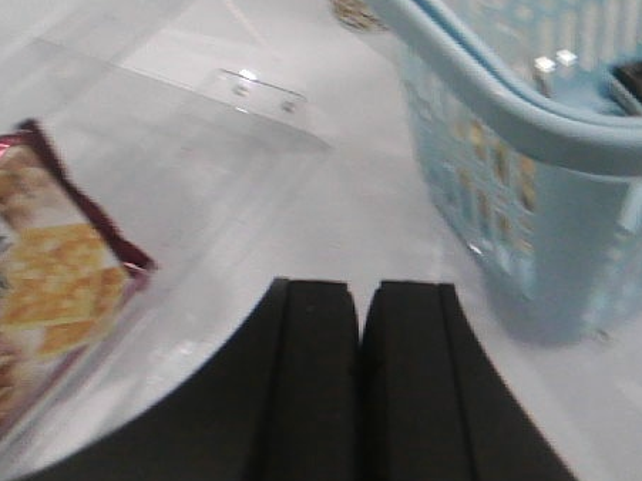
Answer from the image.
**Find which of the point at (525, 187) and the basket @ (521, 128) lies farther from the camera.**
The point at (525, 187).

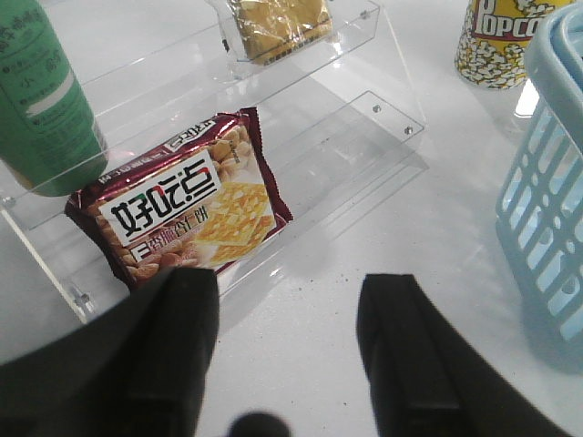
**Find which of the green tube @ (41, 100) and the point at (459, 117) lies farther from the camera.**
The point at (459, 117).

